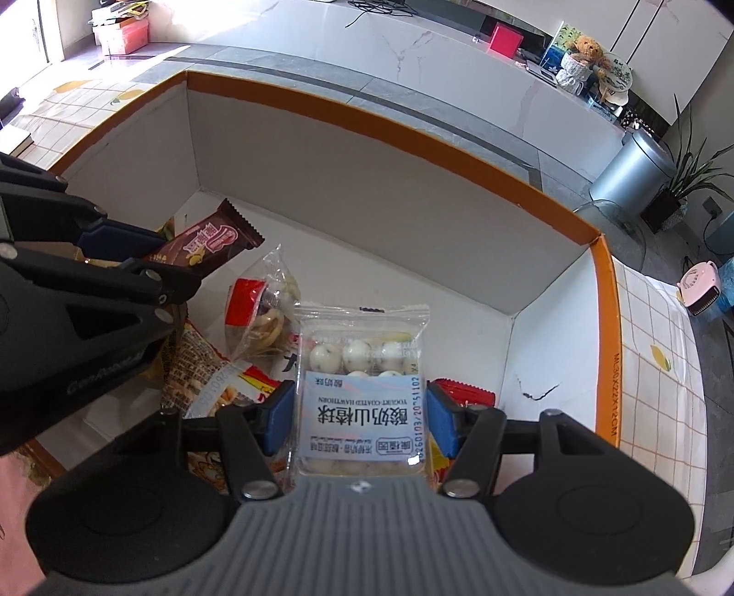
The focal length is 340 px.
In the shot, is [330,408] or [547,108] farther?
[547,108]

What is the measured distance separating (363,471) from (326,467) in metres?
0.014

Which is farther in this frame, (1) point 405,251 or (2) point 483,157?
(2) point 483,157

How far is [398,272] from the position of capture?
0.245 meters

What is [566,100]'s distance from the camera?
1.039 meters

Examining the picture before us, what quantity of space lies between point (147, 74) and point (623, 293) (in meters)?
1.833

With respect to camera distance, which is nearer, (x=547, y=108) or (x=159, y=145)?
(x=159, y=145)

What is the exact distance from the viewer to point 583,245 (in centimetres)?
17.3

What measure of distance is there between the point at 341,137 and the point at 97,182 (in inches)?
5.93

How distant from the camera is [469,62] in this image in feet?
3.522

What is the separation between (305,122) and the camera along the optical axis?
6.83 inches

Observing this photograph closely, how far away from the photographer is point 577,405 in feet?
0.444

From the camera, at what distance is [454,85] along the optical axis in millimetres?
1186

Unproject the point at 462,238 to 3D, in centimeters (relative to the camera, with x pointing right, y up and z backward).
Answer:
(6.0, 4.3, -20.5)

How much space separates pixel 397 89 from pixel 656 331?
1.356 meters

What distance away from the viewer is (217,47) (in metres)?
1.235

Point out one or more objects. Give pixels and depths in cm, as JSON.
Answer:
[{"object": "bar", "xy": [206, 242], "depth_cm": 15.8}, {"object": "box floor", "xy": [375, 281], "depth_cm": 23.8}, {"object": "red label", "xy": [244, 301], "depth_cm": 16.3}]

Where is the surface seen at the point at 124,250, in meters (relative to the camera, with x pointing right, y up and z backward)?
(-0.117, 0.028, -0.135)
